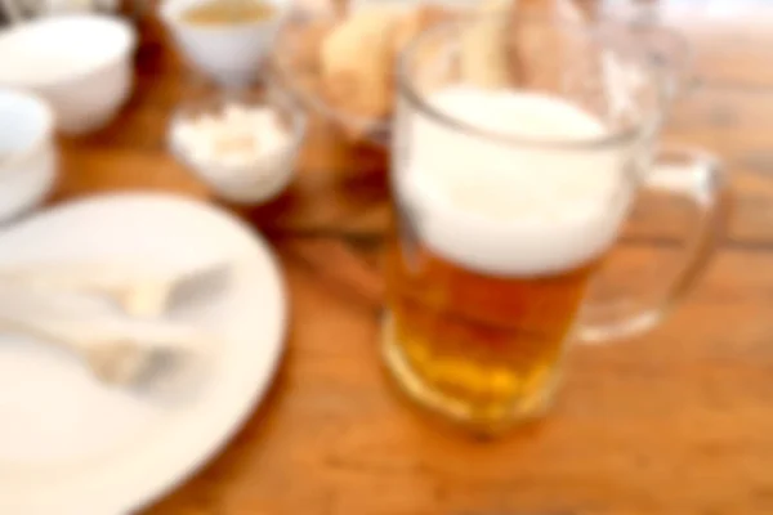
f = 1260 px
As for the glass bowl at (308,83) and the white bowl at (255,171), the farther away is the glass bowl.
Edge to edge, the beer mug spans 5.0 in.
A string stretched from the bread at (361,62) to the glass bowl at (308,83) would measure 2.0 in.
